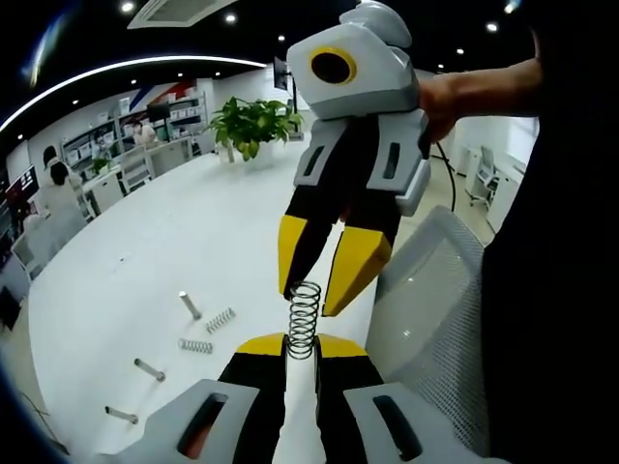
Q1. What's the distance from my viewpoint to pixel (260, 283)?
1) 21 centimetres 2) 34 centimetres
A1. 2)

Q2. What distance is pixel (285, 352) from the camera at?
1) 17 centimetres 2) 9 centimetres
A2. 2)

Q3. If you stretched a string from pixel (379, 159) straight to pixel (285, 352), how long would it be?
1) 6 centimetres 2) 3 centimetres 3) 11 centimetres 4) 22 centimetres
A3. 3)

